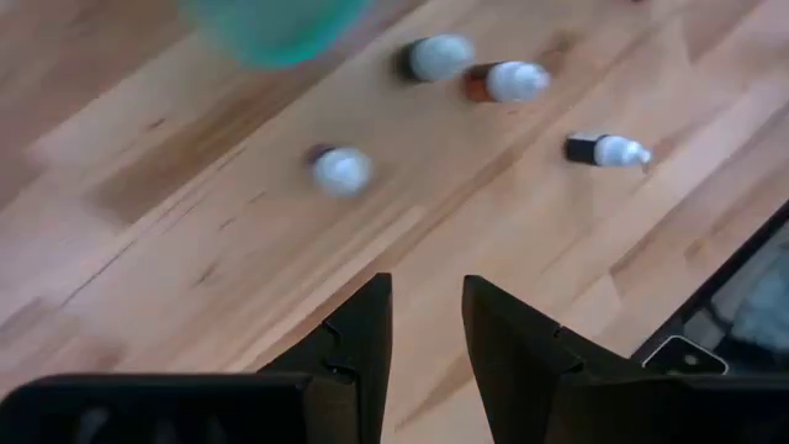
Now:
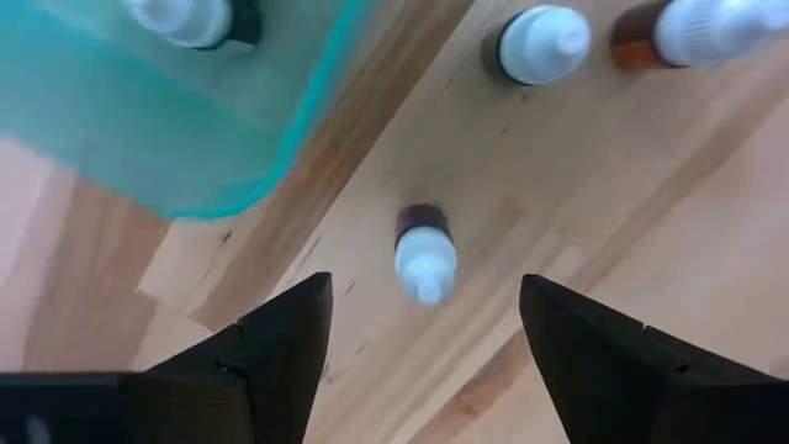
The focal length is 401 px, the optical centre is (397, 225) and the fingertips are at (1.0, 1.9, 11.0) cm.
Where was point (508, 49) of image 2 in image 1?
[420, 53]
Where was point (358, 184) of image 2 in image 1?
[287, 117]
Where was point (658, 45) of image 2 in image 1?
[488, 85]
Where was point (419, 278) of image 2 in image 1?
[343, 177]
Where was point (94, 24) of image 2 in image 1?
out of view
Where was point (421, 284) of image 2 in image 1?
[344, 182]
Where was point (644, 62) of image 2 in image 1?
[480, 94]
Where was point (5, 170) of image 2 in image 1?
out of view
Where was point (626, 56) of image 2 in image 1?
[472, 89]
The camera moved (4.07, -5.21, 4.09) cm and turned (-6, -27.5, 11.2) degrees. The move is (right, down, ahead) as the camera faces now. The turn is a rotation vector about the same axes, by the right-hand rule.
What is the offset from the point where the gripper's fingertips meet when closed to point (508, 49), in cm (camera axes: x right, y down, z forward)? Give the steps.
Same point in image 1: (420, 53)
Lens distortion: small
With the camera's turn undone = (420, 53) rotated by (6, 27.5, -11.2) degrees = (593, -51)
Parallax in y = -51 - 49 = -100 px
Pixels from centre = -51 - 225 = -276 px
Depth = (focal length × move down - pixels from centre × move ahead) / parallax = (401 × (-5.21) - (-276) × 4.09) / (-100) = (-2089.21 - (-1128.84)) / (-100) = -960.37 / (-100) = 9.6 cm
Right of the camera = (x - centre x) × depth / focal length = (508 - 397) × 9.6 / 401 = 2.7 cm
Down from the camera = (y - centre y) × depth / focal length = (49 - 225) × 9.6 / 401 = -4.2 cm
Offset = (right, down, depth) - fingertips = (2.7, -4.2, 9.6) - (1.0, 1.9, 11.0) = (1.7, -6.1, -1.4) cm
Between the fingers? no
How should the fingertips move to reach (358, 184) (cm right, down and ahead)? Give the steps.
Same point in image 1: (287, 117)
Lens distortion: small
With the camera's turn undone = (287, 117) rotated by (6, 27.5, -11.2) degrees = (459, 78)
Parallax in y = 78 - 184 = -106 px
Pixels from centre = 78 - 225 = -147 px
Depth = (focal length × move down - pixels from centre × move ahead) / parallax = (401 × (-5.21) - (-147) × 4.09) / (-106) = (-2089.21 - (-601.23)) / (-106) = -1487.98 / (-106) = 14.0 cm
Right of the camera = (x - centre x) × depth / focal length = (358 - 397) × 14.0 / 401 = -1.4 cm
Down from the camera = (y - centre y) × depth / focal length = (184 - 225) × 14.0 / 401 = -1.4 cm
Offset = (right, down, depth) - fingertips = (-1.4, -1.4, 14.0) - (1.0, 1.9, 11.0) = (-2.4, -3.3, 3.0) cm
Between the fingers? no
